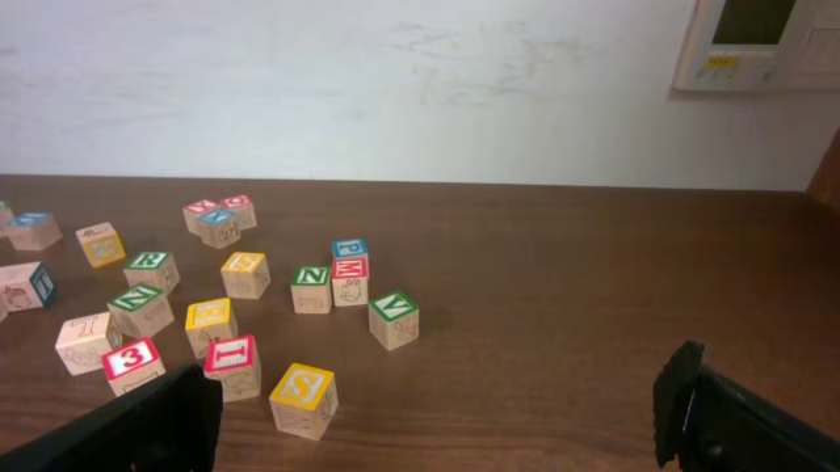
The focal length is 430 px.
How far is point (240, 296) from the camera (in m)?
0.386
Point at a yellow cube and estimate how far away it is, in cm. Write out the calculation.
Pixel: (100, 241)
Edge pixels: (94, 226), (107, 263)
Apparent size = √((107 − 94)² + (263 − 226)²) = 39 px
Physical size ≈ 4.0 cm
Depth = focal length × physical size ÷ apparent size = 430 × 4.0 ÷ 39 = 44.1 cm
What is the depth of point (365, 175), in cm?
62.4
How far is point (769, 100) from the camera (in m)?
0.563
